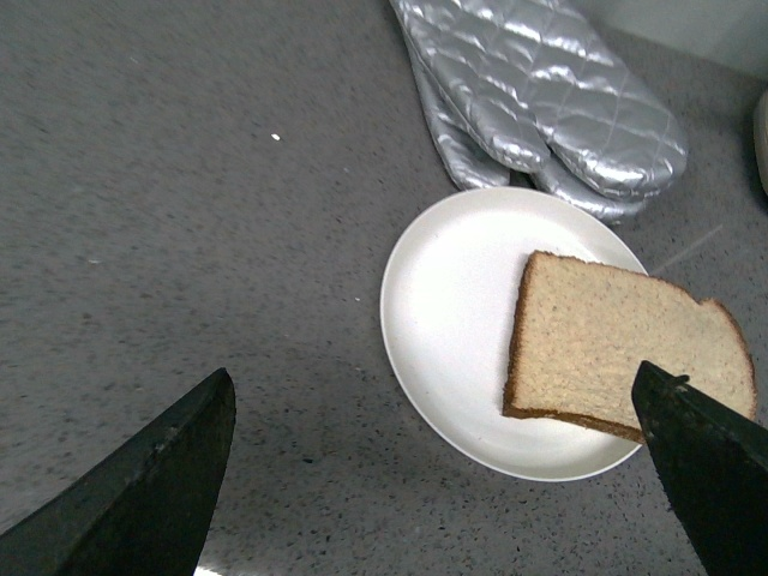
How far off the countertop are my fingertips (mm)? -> 165 mm
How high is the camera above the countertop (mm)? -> 261 mm
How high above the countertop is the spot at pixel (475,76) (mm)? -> 40 mm
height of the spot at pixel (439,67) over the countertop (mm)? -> 37 mm
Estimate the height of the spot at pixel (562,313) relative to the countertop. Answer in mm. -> 18 mm
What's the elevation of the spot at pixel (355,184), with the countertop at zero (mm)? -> 0 mm
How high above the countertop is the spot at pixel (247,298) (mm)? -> 0 mm
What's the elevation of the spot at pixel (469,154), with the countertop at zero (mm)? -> 17 mm
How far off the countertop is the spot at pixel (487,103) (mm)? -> 45 mm
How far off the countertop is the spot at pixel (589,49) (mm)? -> 41 mm
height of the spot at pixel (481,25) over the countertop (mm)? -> 34 mm
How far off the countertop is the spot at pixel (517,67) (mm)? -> 32 mm
